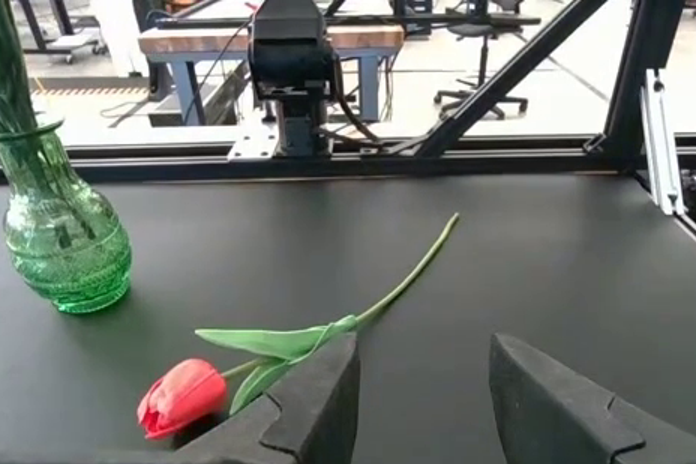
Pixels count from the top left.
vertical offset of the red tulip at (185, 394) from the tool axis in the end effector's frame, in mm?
It's 90 mm down in the gripper's frame.

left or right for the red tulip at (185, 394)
I'm going with left.

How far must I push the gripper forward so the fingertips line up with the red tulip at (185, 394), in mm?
120 mm.

